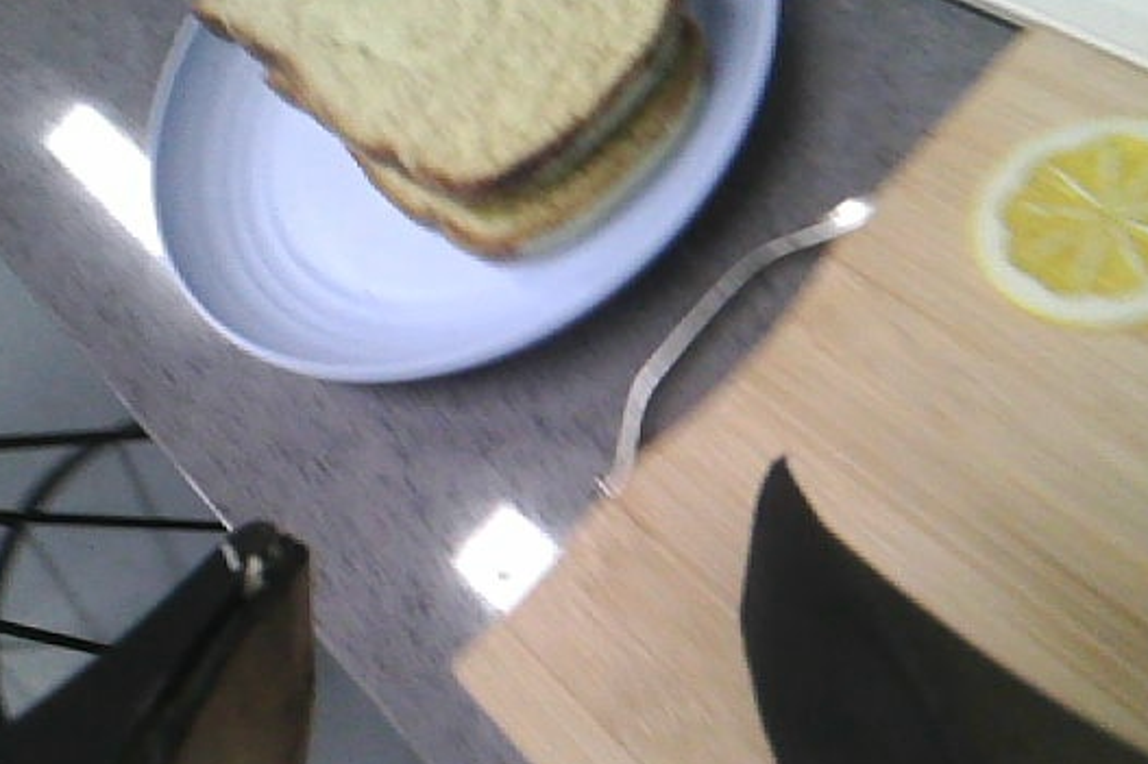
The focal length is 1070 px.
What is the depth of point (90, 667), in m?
0.09
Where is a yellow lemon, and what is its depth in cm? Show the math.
Location: (1088, 216)
Edge pixels: (1088, 125), (1088, 325)
Span in pixels = 325 - 125 = 200 px
Actual span ≈ 5.2 cm
Depth = focal length * actual span / span in pixels = 1070 * 5.2 / 200 = 27.8 cm
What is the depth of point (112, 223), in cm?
42.8
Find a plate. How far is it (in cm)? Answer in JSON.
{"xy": [284, 247], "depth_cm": 38.7}
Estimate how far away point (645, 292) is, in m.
0.33
